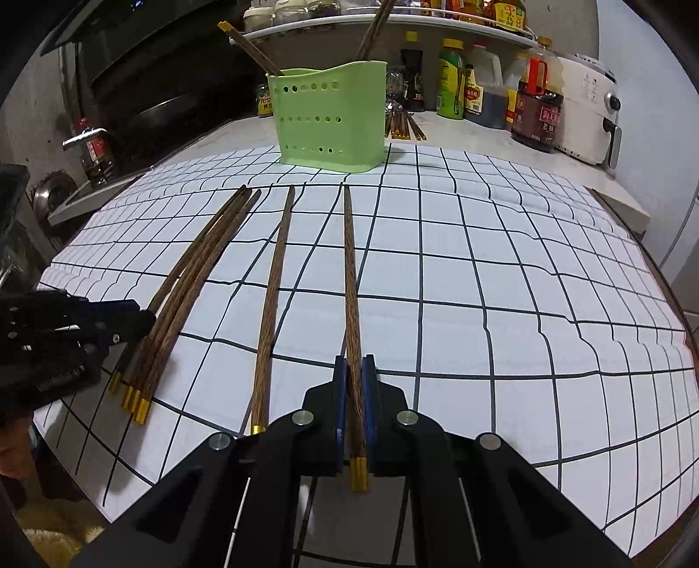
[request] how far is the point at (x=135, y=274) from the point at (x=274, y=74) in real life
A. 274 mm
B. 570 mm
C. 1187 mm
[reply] A.
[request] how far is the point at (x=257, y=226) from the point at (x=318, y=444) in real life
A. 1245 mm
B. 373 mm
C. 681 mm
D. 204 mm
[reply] D.
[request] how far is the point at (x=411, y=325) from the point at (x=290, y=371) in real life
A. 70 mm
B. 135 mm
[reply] A.
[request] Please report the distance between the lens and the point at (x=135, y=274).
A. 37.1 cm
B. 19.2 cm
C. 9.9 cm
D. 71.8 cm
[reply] B.
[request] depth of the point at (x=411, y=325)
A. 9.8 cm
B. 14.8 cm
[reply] B.
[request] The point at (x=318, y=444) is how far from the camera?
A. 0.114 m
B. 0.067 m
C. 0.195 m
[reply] B.
